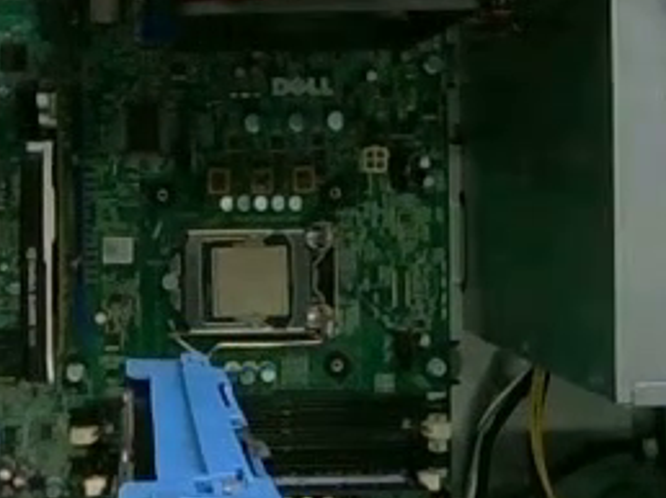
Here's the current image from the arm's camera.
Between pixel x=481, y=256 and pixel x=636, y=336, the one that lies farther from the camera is pixel x=481, y=256.
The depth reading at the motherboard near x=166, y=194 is 436 mm.
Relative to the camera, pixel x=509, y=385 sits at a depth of 463 mm.
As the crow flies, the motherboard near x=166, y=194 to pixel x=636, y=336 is 200 mm.
